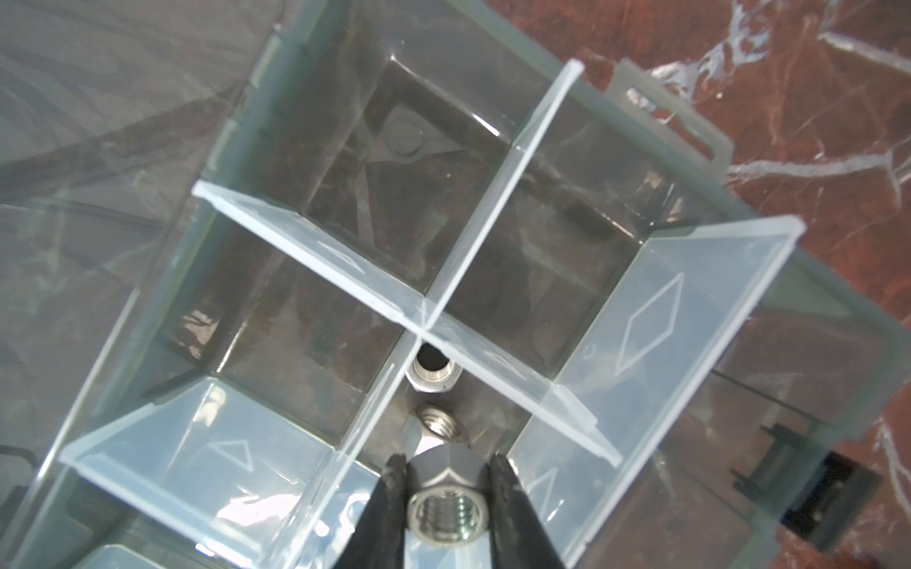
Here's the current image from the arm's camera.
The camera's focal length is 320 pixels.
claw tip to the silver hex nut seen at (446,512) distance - 10 millimeters
